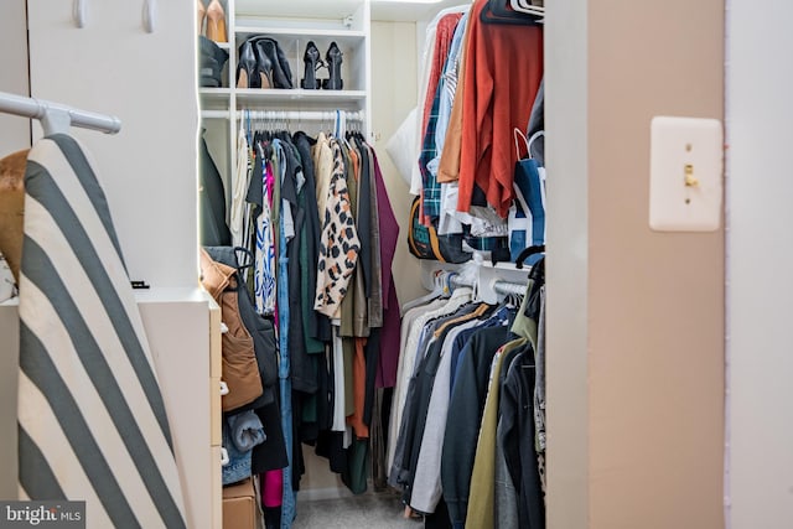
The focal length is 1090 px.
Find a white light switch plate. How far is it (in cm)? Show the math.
Location: (674, 172)
Opposite edges: (684, 231), (687, 118)
Size in the image = √((687 - 684)² + (231 - 118)²) = 113 px
True size ≈ 11.5 cm
Distance = focal length × true size / size in the image = 1090 × 11.5 / 113 = 110.9 cm
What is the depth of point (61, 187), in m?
1.229
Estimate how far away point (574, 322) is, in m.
1.128
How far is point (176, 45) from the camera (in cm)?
149.9
